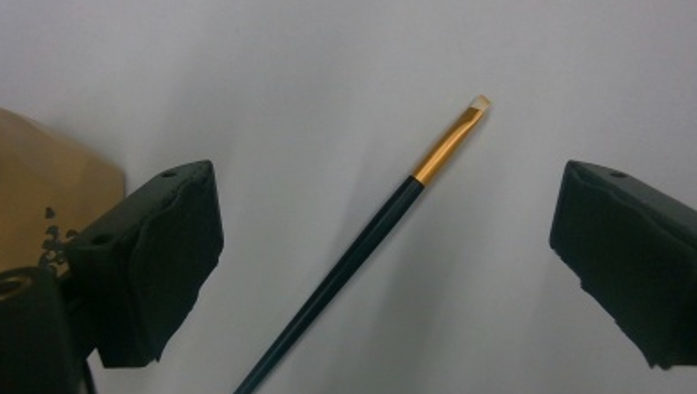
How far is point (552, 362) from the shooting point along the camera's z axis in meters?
0.141

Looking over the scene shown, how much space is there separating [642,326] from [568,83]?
0.108 m

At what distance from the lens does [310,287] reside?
15.1 cm

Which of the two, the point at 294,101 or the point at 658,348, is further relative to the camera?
the point at 294,101

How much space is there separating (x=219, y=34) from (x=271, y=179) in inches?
2.54

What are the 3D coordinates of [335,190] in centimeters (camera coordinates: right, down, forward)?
(-0.5, -0.2, 15.3)

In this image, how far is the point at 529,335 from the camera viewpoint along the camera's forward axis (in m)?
0.142

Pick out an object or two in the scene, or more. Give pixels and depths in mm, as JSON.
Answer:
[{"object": "black brush", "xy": [375, 230], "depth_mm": 148}]

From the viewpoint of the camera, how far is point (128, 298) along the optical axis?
0.064 metres

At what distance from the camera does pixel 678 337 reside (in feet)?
0.209

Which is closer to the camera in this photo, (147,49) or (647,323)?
(647,323)

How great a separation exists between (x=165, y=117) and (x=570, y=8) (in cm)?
16.8

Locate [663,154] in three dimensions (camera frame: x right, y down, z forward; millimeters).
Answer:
(119, -16, 142)

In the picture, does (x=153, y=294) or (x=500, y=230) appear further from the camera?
(x=500, y=230)

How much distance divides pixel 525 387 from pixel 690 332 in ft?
0.302

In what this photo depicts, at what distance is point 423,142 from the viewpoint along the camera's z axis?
15.1cm

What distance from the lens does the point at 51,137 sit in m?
0.133

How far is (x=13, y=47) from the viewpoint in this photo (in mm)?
168
